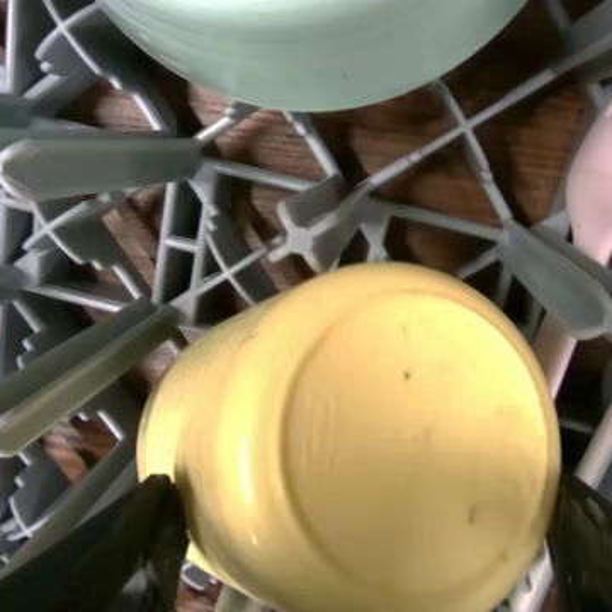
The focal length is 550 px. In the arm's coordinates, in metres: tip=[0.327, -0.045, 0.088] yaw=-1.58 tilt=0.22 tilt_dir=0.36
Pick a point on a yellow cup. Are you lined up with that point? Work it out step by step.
Yellow cup: pixel (351, 434)
Spot straight below the gripper: (363, 503)
Error right in the image: about -0.001 m
Error up in the image: about 0.019 m
Image right, in the arm's axes = (cos(yaw), sin(yaw)) = (cos(-1.58), sin(-1.58)) = (-0.009, -1.000)
Image up, in the arm's axes = (-sin(yaw), cos(yaw)) = (1.000, -0.009)
Move = error right * image right + error up * image up = -0.001 * (-0.009, -1.000) + 0.019 * (1.000, -0.009) = (0.019, 0.001) m
Target = tip + move = (0.327, -0.045) + (0.019, 0.001) = (0.346, -0.044) m
Distance to move = sqrt(0.019^2 + 0.001^2) = 0.019 m
Lined up (within 0.02 m)? 0.019 < 0.02, so yes
